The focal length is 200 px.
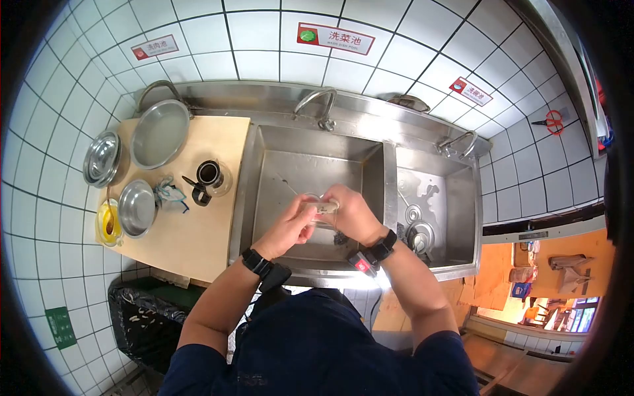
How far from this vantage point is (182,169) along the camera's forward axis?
0.630 m

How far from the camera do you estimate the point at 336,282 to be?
143.0cm

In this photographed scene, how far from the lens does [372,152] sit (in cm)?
86.7

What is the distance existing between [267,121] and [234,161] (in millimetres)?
205

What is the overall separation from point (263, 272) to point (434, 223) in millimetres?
975

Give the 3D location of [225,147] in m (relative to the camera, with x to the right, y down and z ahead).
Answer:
(-0.302, -0.164, 0.655)

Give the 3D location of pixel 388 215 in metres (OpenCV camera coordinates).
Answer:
(0.280, 0.078, 0.703)

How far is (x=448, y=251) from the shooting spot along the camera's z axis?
35.85 inches

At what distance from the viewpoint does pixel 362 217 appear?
364 millimetres

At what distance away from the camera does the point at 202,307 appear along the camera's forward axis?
0.301 m

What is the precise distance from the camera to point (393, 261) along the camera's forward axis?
34.0cm

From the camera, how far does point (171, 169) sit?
626mm

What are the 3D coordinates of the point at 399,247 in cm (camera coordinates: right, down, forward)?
(16.8, 10.1, 35.2)

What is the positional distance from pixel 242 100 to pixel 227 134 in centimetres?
17.2

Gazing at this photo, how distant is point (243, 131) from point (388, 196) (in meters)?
0.583

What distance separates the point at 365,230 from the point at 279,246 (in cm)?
16.2

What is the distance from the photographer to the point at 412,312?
1.047 feet

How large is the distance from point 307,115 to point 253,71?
269 millimetres
